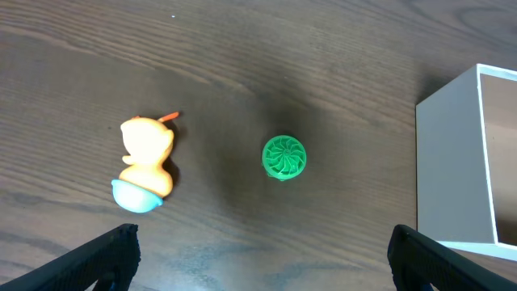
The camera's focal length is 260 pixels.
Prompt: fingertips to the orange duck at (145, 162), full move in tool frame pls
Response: left by 12.1 cm, down by 6.5 cm, forward by 16.9 cm

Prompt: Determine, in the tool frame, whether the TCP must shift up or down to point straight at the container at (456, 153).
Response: down

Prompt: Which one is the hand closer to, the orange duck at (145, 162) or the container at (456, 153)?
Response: the orange duck

